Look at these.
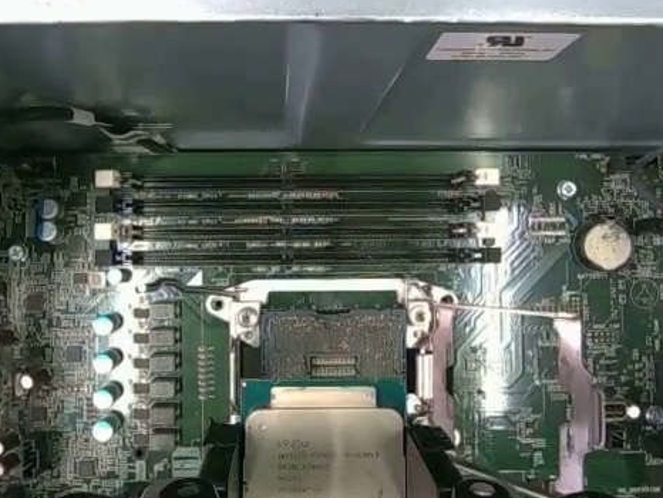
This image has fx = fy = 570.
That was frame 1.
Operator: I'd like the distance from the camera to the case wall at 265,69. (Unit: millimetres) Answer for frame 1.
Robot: 125 millimetres
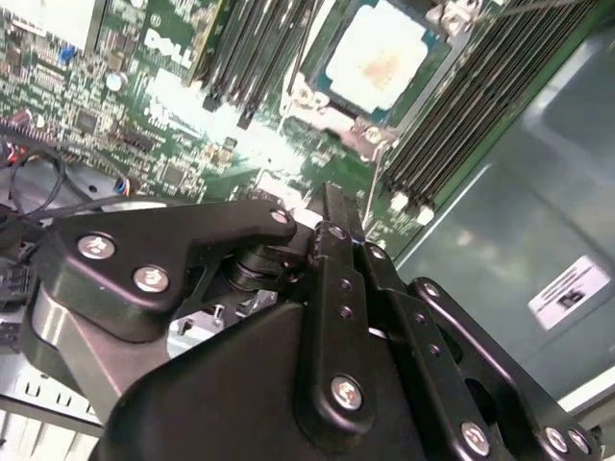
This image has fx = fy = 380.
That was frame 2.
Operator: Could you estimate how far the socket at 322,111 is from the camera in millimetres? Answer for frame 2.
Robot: 218 millimetres
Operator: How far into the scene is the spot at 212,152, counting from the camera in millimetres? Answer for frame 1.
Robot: 231 millimetres
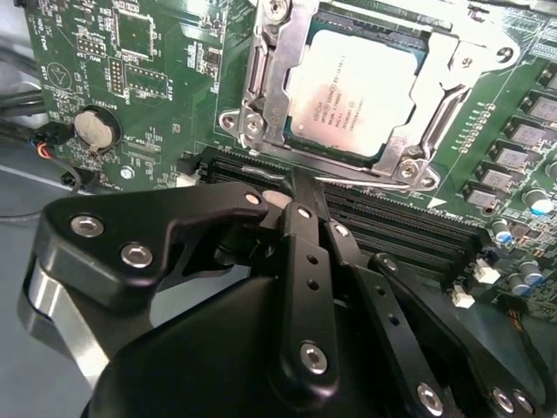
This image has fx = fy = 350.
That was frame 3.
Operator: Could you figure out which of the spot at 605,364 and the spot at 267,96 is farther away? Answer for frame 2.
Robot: the spot at 267,96
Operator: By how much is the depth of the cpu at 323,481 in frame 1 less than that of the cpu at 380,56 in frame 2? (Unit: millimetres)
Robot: 47 millimetres
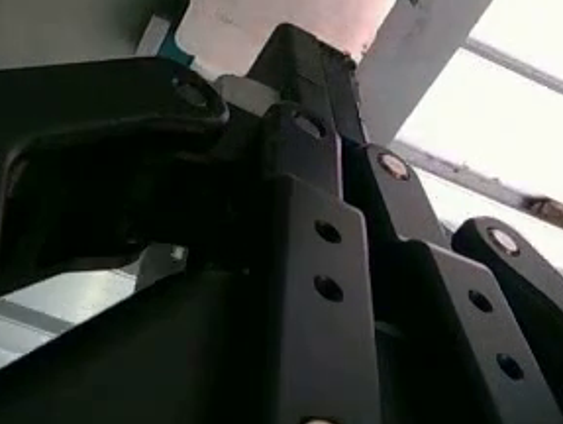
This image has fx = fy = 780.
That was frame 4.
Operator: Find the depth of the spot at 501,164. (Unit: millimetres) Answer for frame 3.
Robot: 137 millimetres
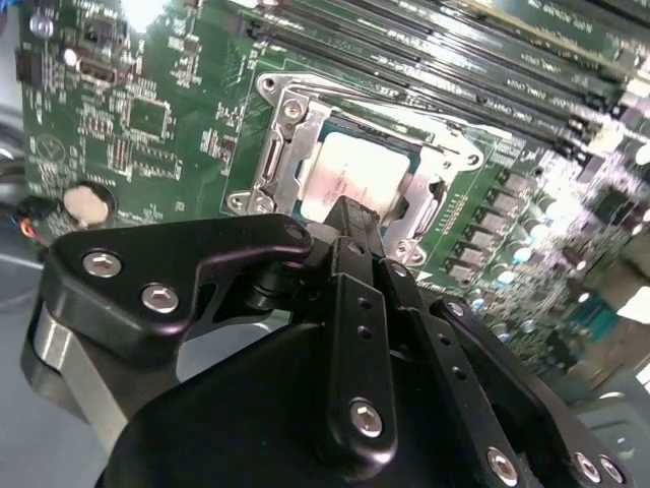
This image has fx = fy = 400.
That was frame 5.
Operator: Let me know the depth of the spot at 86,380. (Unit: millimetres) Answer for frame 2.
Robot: 68 millimetres
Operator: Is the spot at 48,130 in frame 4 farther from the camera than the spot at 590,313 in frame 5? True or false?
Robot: false
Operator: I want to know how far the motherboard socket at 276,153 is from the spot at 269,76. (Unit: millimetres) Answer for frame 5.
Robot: 31 millimetres
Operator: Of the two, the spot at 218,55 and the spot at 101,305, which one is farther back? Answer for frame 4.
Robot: the spot at 101,305
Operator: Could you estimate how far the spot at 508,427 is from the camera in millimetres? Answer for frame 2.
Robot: 90 millimetres
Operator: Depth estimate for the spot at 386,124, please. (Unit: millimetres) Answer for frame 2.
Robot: 224 millimetres
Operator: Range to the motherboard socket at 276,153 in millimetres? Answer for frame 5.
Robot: 174 millimetres
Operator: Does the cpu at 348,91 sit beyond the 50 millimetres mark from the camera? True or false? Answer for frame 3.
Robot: true
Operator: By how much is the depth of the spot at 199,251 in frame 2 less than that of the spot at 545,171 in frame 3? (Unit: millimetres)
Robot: 52 millimetres
